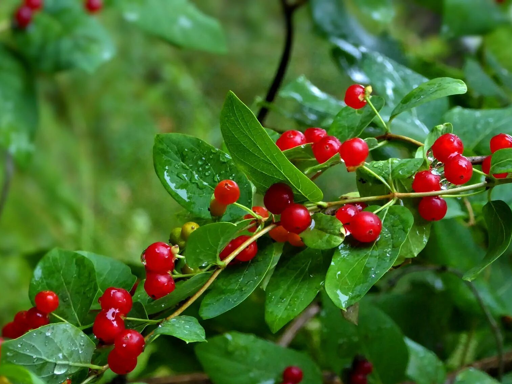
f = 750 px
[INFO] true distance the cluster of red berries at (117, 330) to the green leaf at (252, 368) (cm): 8.5
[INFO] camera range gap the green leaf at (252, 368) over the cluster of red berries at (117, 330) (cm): 7.7
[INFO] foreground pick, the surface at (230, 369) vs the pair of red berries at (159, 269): pair of red berries at (159, 269)
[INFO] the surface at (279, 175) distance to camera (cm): 19.1
